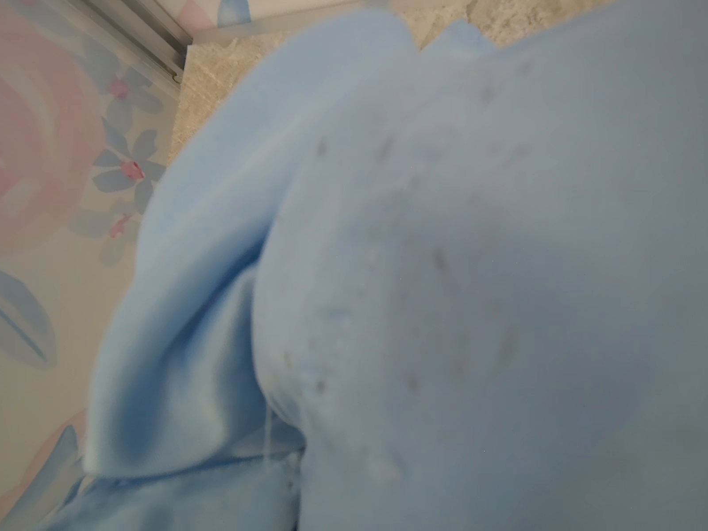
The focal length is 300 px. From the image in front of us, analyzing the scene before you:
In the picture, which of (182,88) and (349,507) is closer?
(349,507)

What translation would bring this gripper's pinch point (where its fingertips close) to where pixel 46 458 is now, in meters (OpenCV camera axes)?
(-0.230, 0.082, 0.129)

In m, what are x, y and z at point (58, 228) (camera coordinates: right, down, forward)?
(-0.214, -0.025, 0.219)

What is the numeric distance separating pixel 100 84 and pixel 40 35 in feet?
0.118

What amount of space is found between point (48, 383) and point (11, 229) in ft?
0.348

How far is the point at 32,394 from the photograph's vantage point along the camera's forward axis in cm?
21.3

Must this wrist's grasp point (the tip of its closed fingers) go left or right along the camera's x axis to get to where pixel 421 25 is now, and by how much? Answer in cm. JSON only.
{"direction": "right", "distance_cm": 3.7}

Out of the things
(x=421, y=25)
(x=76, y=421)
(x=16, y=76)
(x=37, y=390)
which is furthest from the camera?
(x=76, y=421)

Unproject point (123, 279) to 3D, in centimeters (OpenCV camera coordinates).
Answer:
(-20.2, 1.2, 26.3)

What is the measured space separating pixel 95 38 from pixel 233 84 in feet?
0.381

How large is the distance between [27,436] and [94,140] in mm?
206

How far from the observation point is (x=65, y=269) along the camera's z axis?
0.225 m

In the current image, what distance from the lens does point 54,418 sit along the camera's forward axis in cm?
22.5

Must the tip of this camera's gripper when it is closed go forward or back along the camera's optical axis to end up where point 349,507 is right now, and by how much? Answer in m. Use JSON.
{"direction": "back", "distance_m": 0.037}

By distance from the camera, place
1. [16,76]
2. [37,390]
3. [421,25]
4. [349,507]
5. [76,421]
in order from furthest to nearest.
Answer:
[76,421] → [37,390] → [16,76] → [421,25] → [349,507]

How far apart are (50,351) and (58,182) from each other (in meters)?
0.114

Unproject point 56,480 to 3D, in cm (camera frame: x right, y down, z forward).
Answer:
(-22.8, 15.5, 22.9)

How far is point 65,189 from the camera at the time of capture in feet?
0.725

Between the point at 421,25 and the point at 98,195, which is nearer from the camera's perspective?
the point at 421,25

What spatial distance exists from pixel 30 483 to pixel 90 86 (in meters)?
0.275

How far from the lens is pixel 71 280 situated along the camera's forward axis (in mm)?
229

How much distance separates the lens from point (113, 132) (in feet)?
0.802

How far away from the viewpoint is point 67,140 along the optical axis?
0.219 metres

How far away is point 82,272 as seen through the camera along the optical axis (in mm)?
235

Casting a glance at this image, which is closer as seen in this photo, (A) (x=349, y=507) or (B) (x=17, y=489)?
(A) (x=349, y=507)

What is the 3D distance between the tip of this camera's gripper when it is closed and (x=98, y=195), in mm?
271

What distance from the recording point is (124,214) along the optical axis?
0.258 m
